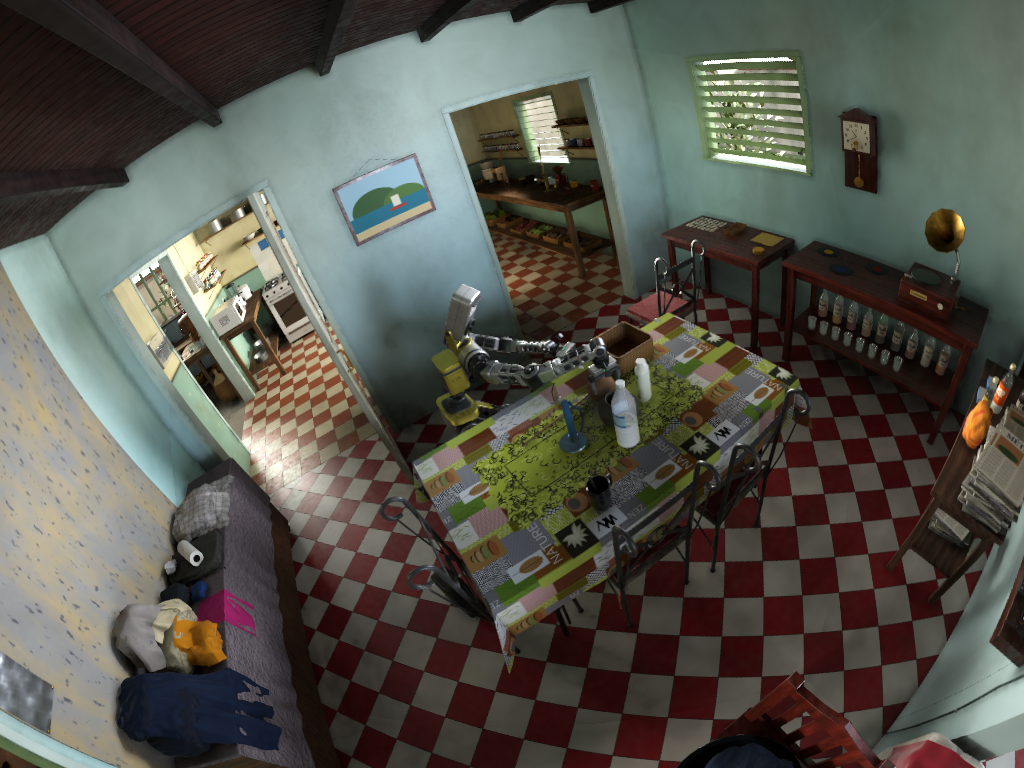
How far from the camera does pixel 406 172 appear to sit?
2.600 metres

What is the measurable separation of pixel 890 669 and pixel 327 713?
2769 mm

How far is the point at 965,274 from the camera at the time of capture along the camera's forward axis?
1.507m

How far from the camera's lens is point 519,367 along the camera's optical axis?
5.994ft

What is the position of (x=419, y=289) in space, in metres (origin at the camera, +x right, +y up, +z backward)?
(-0.664, 0.679, -3.042)

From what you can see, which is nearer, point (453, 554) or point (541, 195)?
point (453, 554)

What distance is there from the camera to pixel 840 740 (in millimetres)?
575

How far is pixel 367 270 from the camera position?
2801mm

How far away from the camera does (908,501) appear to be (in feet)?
5.419

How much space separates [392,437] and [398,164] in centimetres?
208.4

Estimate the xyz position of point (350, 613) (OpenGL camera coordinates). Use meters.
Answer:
(-0.957, -1.360, -2.223)

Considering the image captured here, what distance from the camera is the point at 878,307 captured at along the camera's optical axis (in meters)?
1.888

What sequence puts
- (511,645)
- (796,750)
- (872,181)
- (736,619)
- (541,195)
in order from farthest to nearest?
1. (541,195)
2. (872,181)
3. (736,619)
4. (511,645)
5. (796,750)

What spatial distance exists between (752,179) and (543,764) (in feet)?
12.581

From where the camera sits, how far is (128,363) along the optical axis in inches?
85.96

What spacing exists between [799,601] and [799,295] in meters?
2.344

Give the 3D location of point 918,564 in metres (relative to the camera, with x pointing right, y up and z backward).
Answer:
(2.050, -0.910, -1.384)

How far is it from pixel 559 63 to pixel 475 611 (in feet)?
12.104

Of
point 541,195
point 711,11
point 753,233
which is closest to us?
point 711,11

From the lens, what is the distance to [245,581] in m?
1.842

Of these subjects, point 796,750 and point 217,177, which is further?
point 217,177

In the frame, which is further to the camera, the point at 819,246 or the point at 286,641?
the point at 819,246

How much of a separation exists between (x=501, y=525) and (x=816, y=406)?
224.1 centimetres
